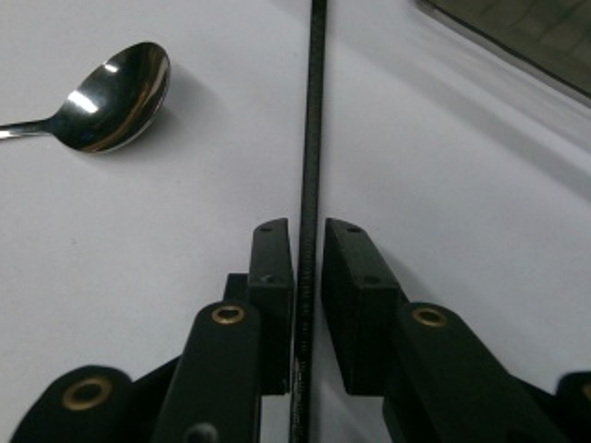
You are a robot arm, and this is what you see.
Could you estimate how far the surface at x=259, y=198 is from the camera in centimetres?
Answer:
12.3
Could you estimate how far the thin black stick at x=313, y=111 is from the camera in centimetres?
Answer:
13.3
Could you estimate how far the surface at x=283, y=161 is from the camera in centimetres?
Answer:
12.8
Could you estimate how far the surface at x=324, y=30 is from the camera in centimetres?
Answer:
14.7
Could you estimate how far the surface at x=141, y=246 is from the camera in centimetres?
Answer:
11.7
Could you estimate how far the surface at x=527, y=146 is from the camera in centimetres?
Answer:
13.0
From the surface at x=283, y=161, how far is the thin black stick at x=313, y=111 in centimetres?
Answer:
2.0
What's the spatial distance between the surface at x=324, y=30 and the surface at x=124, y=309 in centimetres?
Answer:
11.7
